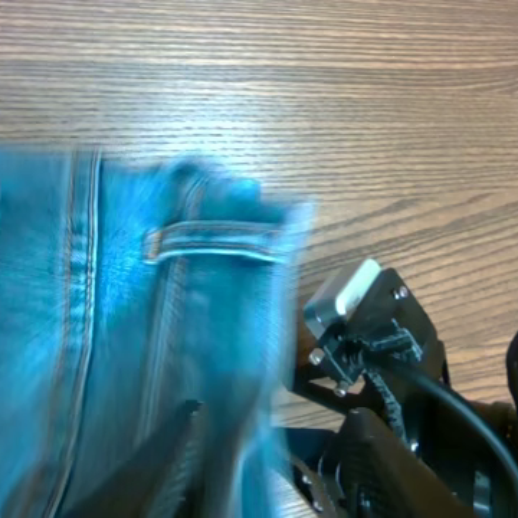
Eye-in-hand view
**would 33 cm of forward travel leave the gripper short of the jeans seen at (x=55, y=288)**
no

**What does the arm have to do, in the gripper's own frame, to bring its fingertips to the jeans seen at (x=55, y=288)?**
left: 12.6 cm, down: 5.8 cm, forward: 15.8 cm

